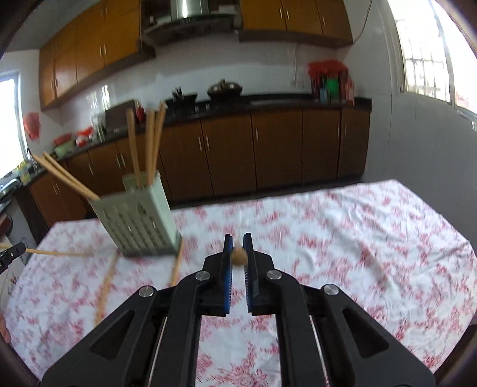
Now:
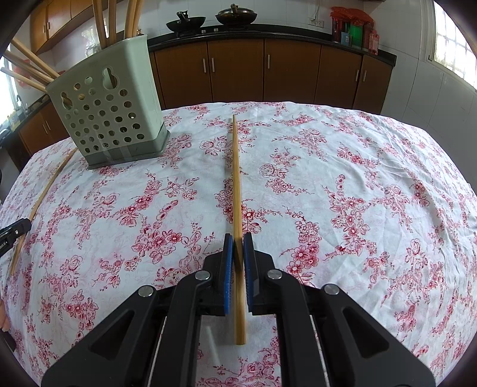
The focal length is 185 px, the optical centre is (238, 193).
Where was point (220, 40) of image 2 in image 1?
[212, 118]
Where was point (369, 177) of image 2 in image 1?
[319, 256]
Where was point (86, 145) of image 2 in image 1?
[123, 243]
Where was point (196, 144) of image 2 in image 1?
[200, 246]
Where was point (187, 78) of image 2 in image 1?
[185, 155]
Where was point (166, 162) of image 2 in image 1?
[182, 260]
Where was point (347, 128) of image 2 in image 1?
[311, 214]
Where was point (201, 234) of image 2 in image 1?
hidden
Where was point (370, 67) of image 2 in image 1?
[349, 118]
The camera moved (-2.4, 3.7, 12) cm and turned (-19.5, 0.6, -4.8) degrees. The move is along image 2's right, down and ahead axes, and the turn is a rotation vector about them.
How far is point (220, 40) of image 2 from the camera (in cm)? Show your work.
In image 1: (212, 118)
Lens distortion: too large to triangulate
Depth ≈ 86.4 cm
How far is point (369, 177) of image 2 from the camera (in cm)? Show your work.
In image 1: (319, 256)
Lens distortion: too large to triangulate
Depth ≈ 16.9 cm
